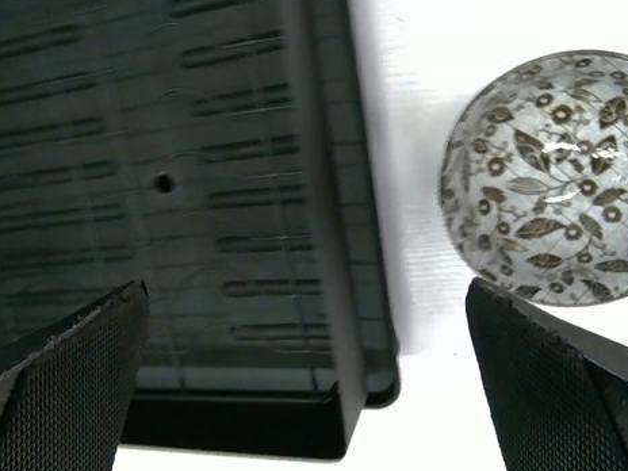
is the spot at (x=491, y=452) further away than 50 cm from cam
Nope

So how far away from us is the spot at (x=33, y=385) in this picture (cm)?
Roughly 9.0 cm

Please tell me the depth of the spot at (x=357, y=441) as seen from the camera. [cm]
Roughly 38.7 cm

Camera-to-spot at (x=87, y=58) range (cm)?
Roughly 33.9 cm

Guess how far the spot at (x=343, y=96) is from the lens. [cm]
Roughly 29.3 cm

